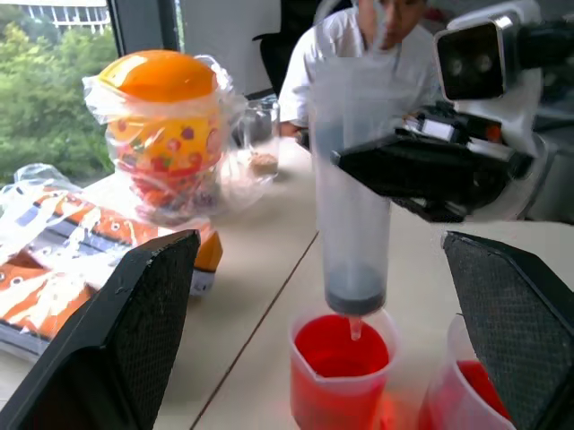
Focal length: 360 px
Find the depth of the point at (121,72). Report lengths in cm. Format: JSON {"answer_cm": 39.3}
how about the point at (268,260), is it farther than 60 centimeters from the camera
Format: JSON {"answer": false}
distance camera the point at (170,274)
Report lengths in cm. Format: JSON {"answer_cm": 7.9}
